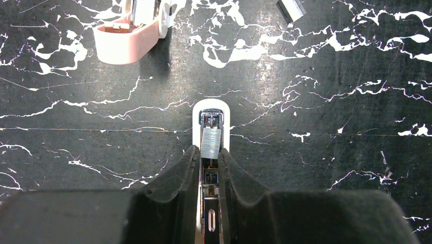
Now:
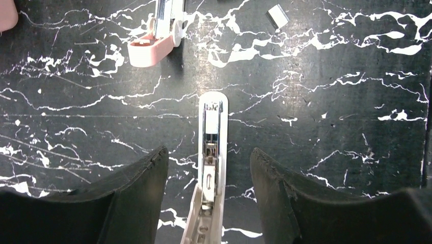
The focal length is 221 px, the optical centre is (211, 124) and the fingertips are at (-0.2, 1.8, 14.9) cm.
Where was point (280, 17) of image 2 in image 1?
[294, 8]
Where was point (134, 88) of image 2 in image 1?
[102, 92]
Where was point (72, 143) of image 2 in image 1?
[8, 167]
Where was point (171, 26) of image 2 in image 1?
[157, 9]
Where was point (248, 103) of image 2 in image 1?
[252, 114]
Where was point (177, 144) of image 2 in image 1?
[161, 165]
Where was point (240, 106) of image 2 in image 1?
[243, 118]
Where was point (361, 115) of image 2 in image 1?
[380, 129]
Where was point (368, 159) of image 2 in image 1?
[386, 180]
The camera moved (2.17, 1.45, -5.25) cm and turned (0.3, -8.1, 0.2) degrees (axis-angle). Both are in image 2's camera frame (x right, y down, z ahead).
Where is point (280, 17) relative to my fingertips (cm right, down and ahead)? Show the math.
Same point in image 1: (294, 8)
Lens distortion: small
Without the rotation = (294, 8) rotated by (-0.3, 8.1, -0.2) degrees = (331, 1)
Shift in x = 331 - 280 = 51 px
Pixels from centre = 331 - 211 = 120 px
Depth = (focal length × move right - pixels from centre × move ahead) / shift = (221 × 2.17 - 120 × (-5.25)) / 51 = (479.57 - (-630)) / 51 = 1109.57 / 51 = 21.8 cm
Right of the camera = (x - centre x) × depth / focal length = (280 - 211) × 21.8 / 221 = 6.8 cm
Down from the camera = (y - centre y) × depth / focal length = (17 - 124) × 21.8 / 221 = -10.6 cm
Offset = (right, down, depth) - fingertips = (6.8, -10.6, 21.8) - (-0.2, 1.8, 14.9) = (7.0, -12.4, 6.9) cm
Is that point where the fingertips would close? no
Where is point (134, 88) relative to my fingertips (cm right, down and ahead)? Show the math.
Same point in image 1: (102, 92)
Lens distortion: small
Without the rotation = (102, 92) rotated by (-0.3, 8.1, -0.2) degrees = (139, 95)
Shift in y = 95 - 88 = 7 px, too small to triangulate
Depth ≈ 24.0 cm
Right of the camera = (x - centre x) × depth / focal length = (134 - 211) × 24.0 / 221 = -8.4 cm
Down from the camera = (y - centre y) × depth / focal length = (88 - 124) × 24.0 / 221 = -3.9 cm
Offset = (right, down, depth) - fingertips = (-8.4, -3.9, 24.0) - (-0.2, 1.8, 14.9) = (-8.2, -5.7, 9.1) cm
Is that point where the fingertips would close? no
